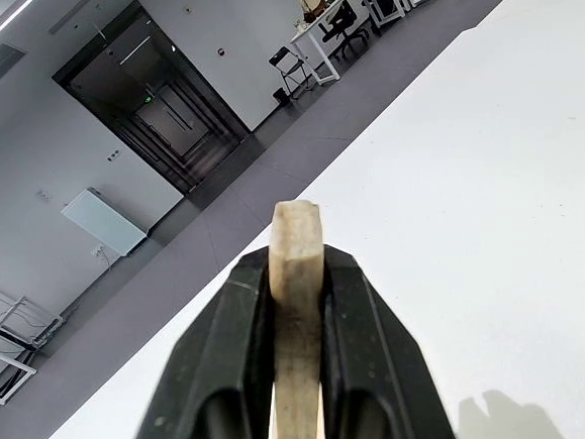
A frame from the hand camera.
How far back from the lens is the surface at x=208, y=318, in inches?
About 2.4 in.
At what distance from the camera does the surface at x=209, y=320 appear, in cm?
Around 6.0 cm.
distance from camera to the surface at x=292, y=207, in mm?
78 mm.
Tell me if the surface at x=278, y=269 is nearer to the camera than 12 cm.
Yes.
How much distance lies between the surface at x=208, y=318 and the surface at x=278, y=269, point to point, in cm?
Somewhere around 1.8 cm.
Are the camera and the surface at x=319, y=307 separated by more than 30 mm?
Yes.
